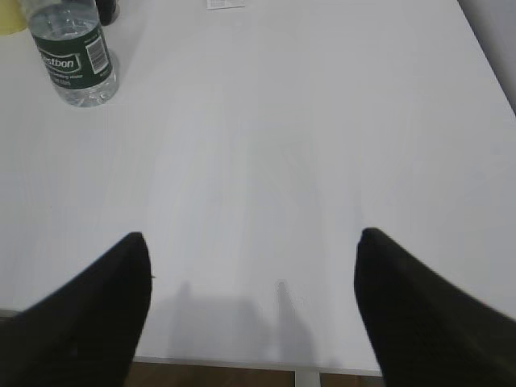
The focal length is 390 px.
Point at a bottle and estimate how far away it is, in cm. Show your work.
Position in the image: (65, 28)
Endpoints: (42, 57), (104, 39)
Apparent size = √((104 − 42)² + (57 − 39)²) = 65 px
Actual size ≈ 5.3 cm
Distance from the camera = focal length × actual size ÷ apparent size = 390 × 5.3 ÷ 65 = 31.8 cm
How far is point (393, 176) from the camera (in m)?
0.35
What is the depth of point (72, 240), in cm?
30.0
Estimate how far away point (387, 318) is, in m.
0.10
